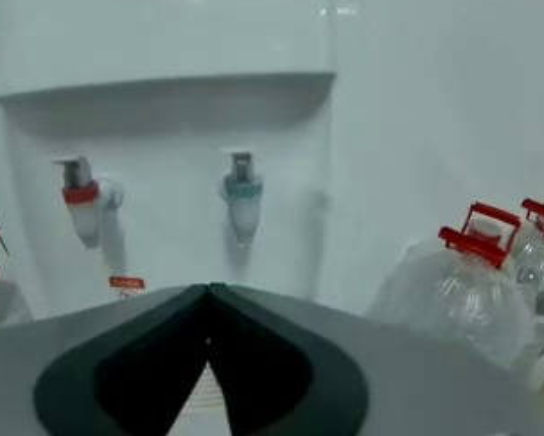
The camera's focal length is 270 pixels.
Along the viewing direction, how far away is the blue tap, in mm? A rough figure will do.
Around 161 millimetres

Find a red tap. Give the pixel, then the depth in mm.
83,196, 142 millimetres

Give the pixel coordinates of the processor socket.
Processor socket not visible

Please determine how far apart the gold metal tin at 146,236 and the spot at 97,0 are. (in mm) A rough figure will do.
Not in frame

